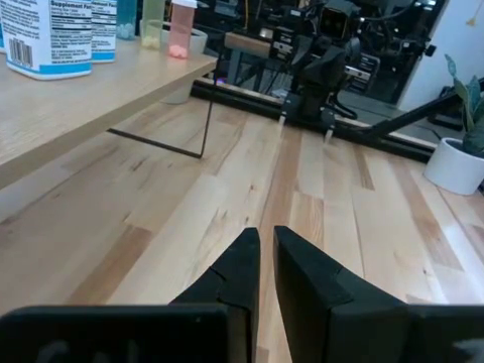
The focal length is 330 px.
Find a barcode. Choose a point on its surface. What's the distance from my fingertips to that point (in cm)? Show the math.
Where the fingertips would meet: at (265, 242), depth ≈ 11.0 cm
Barcode: at (20, 49), depth ≈ 21.4 cm
Ahead = object depth - fingertip depth = 21.4 - 11.0 = 10.4 cm
Right of the fingertips ≈ -15.2 cm
Down from the fingertips ≈ -10.9 cm
Straight-line distance = sqrt(ahead^2 + right^2 + down^2) = sqrt(10.4^2 + (-15.2)^2 + (-10.9)^2) = 21.4 cm
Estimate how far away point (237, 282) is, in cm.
6.7
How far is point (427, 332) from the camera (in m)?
0.04
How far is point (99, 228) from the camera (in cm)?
32.5
